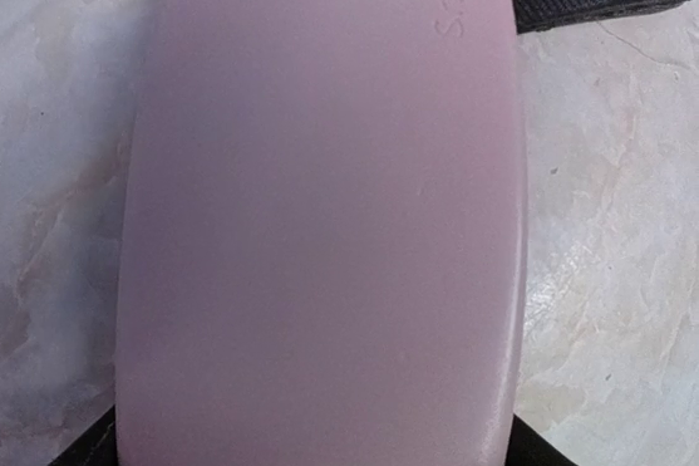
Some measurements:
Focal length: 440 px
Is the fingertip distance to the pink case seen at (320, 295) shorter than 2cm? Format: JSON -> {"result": false}
